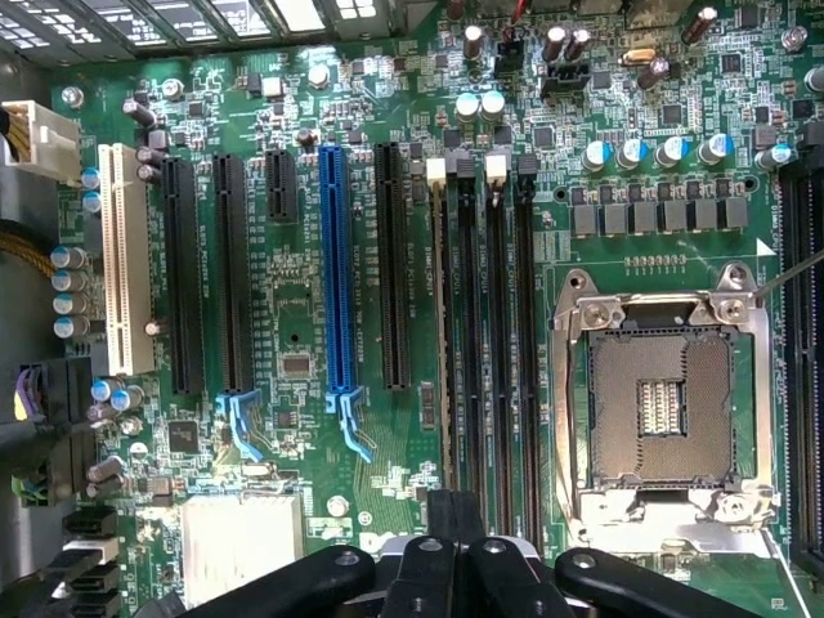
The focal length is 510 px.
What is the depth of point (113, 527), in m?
0.20
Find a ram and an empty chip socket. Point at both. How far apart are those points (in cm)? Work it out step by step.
Ram: at (447, 348), depth ≈ 18.9 cm
Empty chip socket: at (666, 392), depth ≈ 18.4 cm
Difference in the image plane ≈ 8.1 cm
Depth difference = 18.9 − 18.4 = 0.5 cm
Distance = √(difference in the image plane² + depth difference²) = √(8.1² + 0.5²) = 8.1 cm
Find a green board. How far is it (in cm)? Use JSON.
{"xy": [295, 295], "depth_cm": 19.6}
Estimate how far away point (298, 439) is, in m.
0.20
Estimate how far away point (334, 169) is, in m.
0.19
